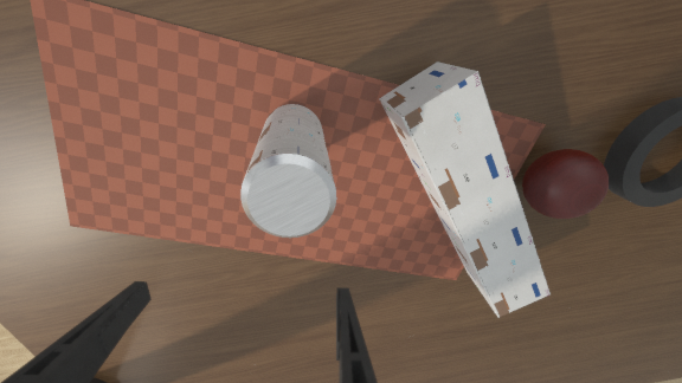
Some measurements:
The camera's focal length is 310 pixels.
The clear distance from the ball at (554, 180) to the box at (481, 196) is 0.023 meters.
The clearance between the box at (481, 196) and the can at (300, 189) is 0.056 meters.
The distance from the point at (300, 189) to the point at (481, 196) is 0.162 meters.
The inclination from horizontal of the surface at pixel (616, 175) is 90 degrees.
